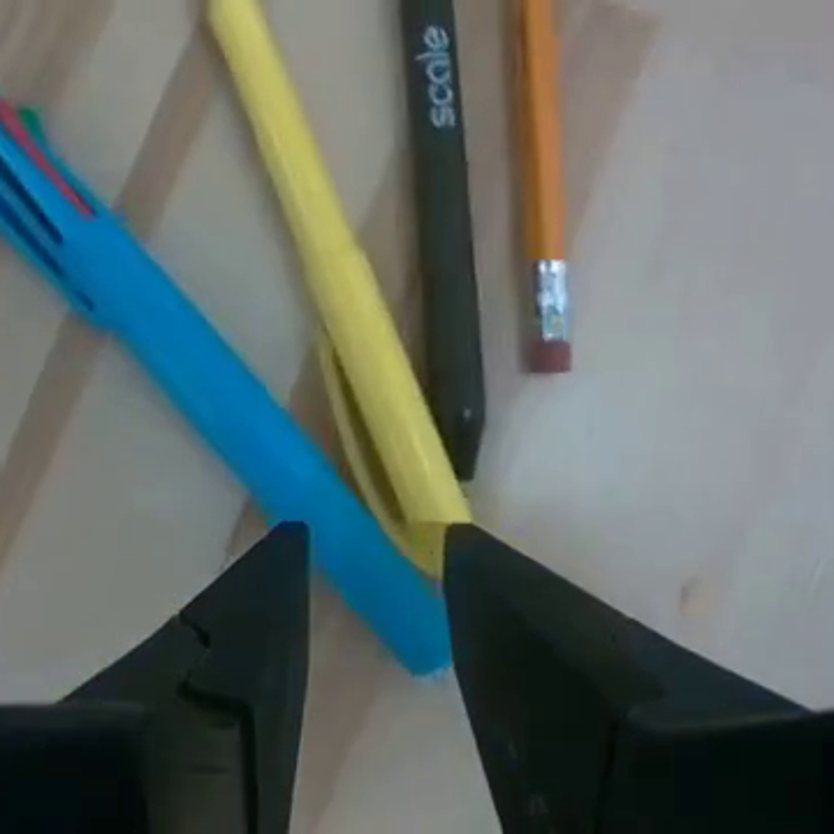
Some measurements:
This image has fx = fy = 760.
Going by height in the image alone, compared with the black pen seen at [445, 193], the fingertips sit lower.
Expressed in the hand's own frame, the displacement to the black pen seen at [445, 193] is 1.4 centimetres to the right, 4.7 centimetres up and 4.6 centimetres forward.
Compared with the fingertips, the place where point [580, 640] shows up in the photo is lower.
